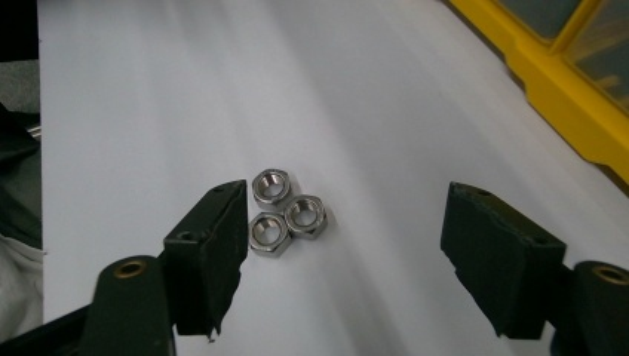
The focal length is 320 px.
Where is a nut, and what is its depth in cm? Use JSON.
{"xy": [269, 220], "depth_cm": 17.0}
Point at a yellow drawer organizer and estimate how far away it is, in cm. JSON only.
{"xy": [560, 39], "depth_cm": 17.7}
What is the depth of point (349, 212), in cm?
18.1
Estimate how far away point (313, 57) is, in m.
0.243
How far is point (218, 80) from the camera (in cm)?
24.1
